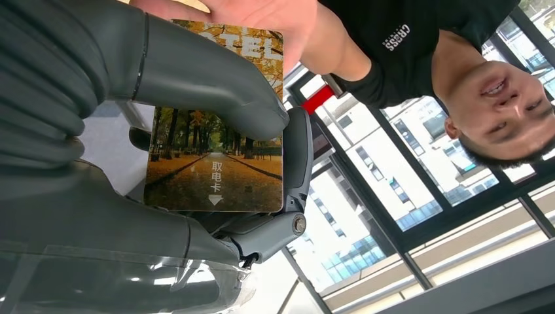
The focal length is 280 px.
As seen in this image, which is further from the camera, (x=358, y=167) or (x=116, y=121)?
(x=358, y=167)

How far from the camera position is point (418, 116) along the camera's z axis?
10.448 ft

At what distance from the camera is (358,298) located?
3.727 meters

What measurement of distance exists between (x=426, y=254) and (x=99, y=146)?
3.597 m

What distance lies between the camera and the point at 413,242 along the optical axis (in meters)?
3.135

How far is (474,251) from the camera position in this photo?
10.586 ft

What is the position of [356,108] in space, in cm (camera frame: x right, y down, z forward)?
(97.8, -63.9, 348.8)

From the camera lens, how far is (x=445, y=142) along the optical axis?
3094 mm

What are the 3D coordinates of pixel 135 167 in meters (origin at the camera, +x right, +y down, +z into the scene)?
(-1.417, 0.066, 2.814)

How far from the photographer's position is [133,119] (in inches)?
53.62

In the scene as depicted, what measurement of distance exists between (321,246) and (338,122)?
1.681 meters

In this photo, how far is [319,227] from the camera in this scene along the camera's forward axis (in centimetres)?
383.7

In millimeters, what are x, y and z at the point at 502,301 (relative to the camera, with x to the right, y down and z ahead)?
(2122, 1328, 2635)

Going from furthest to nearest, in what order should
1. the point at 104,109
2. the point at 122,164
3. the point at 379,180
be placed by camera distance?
the point at 379,180 > the point at 122,164 > the point at 104,109

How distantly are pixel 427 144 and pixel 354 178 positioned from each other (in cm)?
88.8

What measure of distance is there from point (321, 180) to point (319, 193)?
18.0cm

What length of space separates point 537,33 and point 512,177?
1.354 m

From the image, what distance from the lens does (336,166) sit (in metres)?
3.472

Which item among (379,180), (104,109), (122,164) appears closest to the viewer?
(104,109)

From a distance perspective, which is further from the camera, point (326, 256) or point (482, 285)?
point (326, 256)

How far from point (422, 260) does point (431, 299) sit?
2.073 ft

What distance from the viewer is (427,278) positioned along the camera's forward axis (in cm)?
326.1

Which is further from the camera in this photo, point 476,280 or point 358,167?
point 358,167
